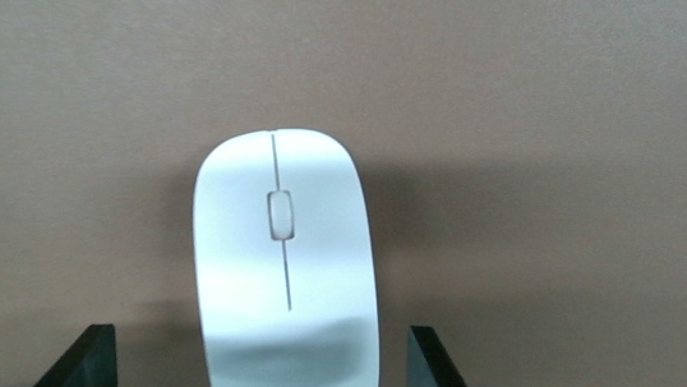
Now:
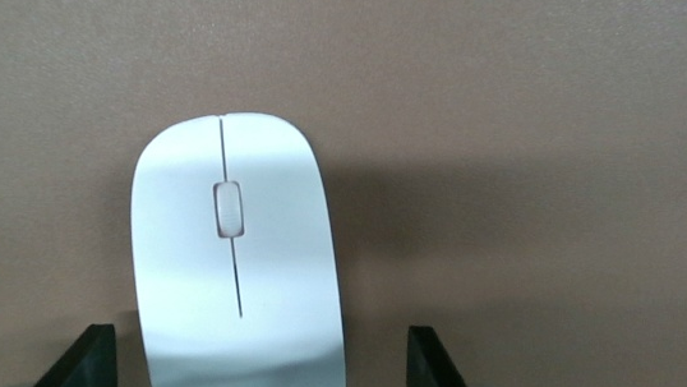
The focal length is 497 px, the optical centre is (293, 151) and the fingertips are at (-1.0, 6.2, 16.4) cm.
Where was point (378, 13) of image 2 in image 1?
[413, 40]
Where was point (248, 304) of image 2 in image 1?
[297, 299]
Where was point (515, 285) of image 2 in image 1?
[529, 282]
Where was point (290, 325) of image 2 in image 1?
[332, 314]
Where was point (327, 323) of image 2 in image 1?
[364, 314]
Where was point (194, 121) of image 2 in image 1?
[249, 136]
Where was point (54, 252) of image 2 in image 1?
[118, 248]
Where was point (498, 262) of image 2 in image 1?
[514, 260]
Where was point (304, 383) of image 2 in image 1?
[343, 365]
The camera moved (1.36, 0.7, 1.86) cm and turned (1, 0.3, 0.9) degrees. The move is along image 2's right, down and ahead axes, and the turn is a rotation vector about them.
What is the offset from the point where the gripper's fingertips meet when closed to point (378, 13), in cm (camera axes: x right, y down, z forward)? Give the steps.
Same point in image 1: (413, 40)
Lens distortion: small
With the camera's turn undone = (413, 40) rotated by (-1, -0.3, -0.9) degrees = (408, 47)
Parallax in y = 47 - 13 = 34 px
Pixels from centre = 47 - 151 = -104 px
Depth = (focal length * move down - pixels from centre * move ahead) / parallax = (497 * 0.7 - (-104) * 1.86) / 34 = (347.9 - (-193.44)) / 34 = 541.34 / 34 = 15.9 cm
Right of the camera = (x - centre x) * depth / focal length = (378 - 293) * 15.9 / 497 = 2.7 cm
Down from the camera = (y - centre y) * depth / focal length = (13 - 151) * 15.9 / 497 = -4.4 cm
Offset = (right, down, depth) - fingertips = (2.7, -4.4, 15.9) - (-1.0, 6.2, 16.4) = (3.7, -10.6, -0.5) cm
Would the fingertips close on that exact spot? no
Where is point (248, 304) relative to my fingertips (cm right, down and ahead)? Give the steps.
Same point in image 1: (297, 299)
Lens distortion: small
With the camera's turn undone = (297, 299) rotated by (-1, -0.3, -0.9) degrees = (297, 308)
Parallax in x = 297 - 248 = 49 px
Pixels from centre = 297 - 293 = 4 px
Depth = (focal length * move right - pixels from centre * move ahead) / parallax = (497 * 1.36 - 4 * 1.86) / 49 = (675.92 - 7.44) / 49 = 668.48 / 49 = 13.6 cm
Right of the camera = (x - centre x) * depth / focal length = (248 - 293) * 13.6 / 497 = -1.2 cm
Down from the camera = (y - centre y) * depth / focal length = (304 - 151) * 13.6 / 497 = 4.2 cm
Offset = (right, down, depth) - fingertips = (-1.2, 4.2, 13.6) - (-1.0, 6.2, 16.4) = (-0.2, -2.0, -2.8) cm
Would the fingertips close on that exact spot? no
